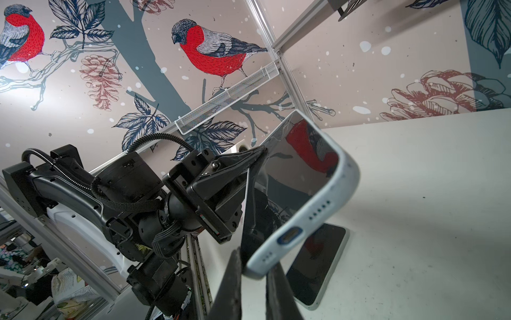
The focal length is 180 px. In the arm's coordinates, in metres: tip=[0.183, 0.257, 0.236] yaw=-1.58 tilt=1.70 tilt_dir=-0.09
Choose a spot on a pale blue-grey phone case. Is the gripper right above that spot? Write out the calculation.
Pale blue-grey phone case: pixel (317, 213)
Going straight down, the gripper lands at: (255, 260)
Offset right in the image ~ 0.039 m
Offset up in the image ~ -0.014 m, after correcting for the viewing angle (in raw pixels, the point is above the landing spot)
Image right, in the arm's axes = (cos(yaw), sin(yaw)) = (cos(-1.58), sin(-1.58)) = (-0.009, -1.000)
Image up, in the arm's axes = (-sin(yaw), cos(yaw)) = (1.000, -0.009)
Move = offset right * image right + offset up * image up = 0.039 * (-0.009, -1.000) + (-0.014) * (1.000, -0.009) = (-0.014, -0.039) m
Goal = tip + move = (0.183, 0.257) + (-0.014, -0.039) = (0.169, 0.218) m
Length of the move = sqrt((-0.014)**2 + (-0.039)**2) = 0.041 m
Lined up (within 0.02 m)? 0.041 >= 0.02, so no
